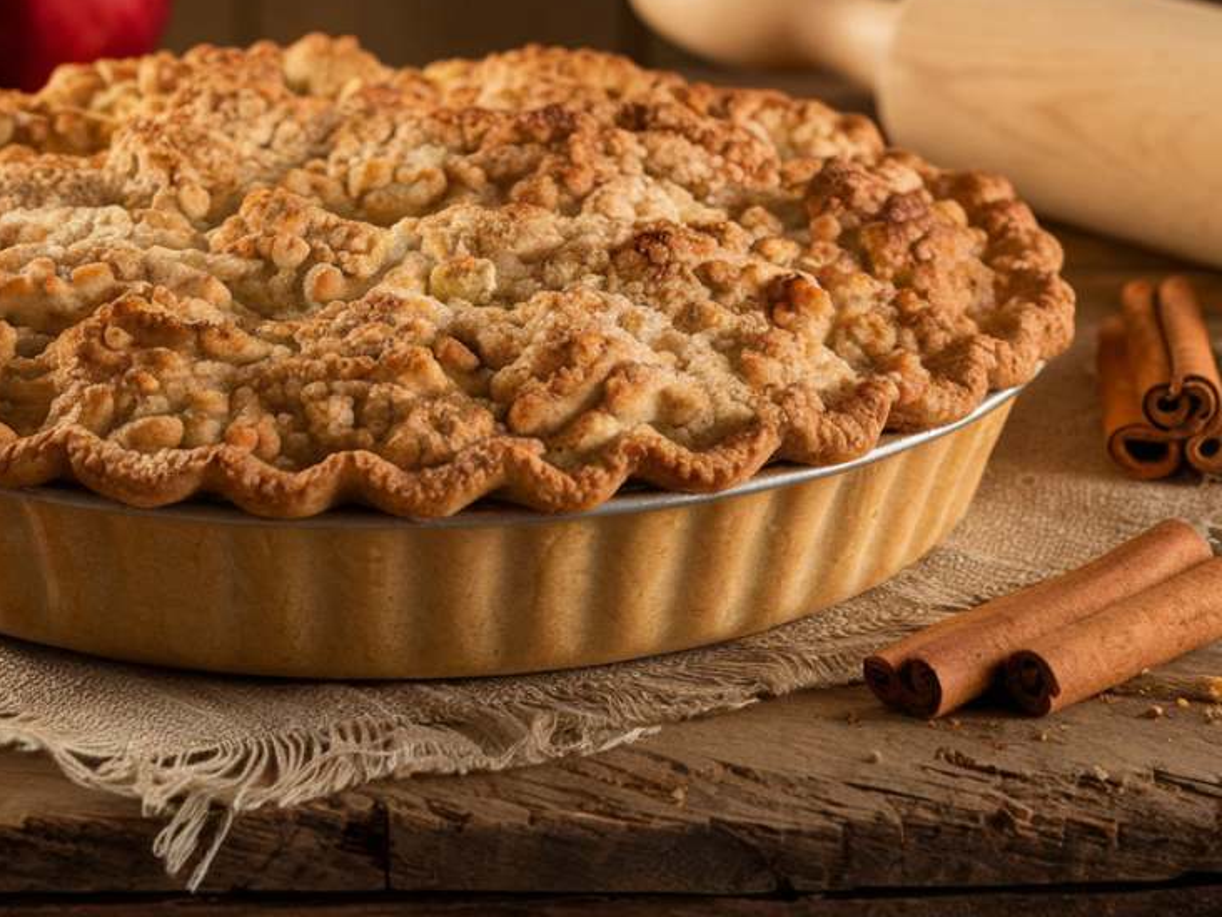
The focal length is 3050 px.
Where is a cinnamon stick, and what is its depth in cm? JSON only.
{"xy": [1025, 620], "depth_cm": 52.9}
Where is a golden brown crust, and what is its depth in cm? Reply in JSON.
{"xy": [378, 283], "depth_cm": 54.9}
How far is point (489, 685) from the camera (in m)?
0.53
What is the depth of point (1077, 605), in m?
0.54
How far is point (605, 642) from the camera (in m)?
0.53
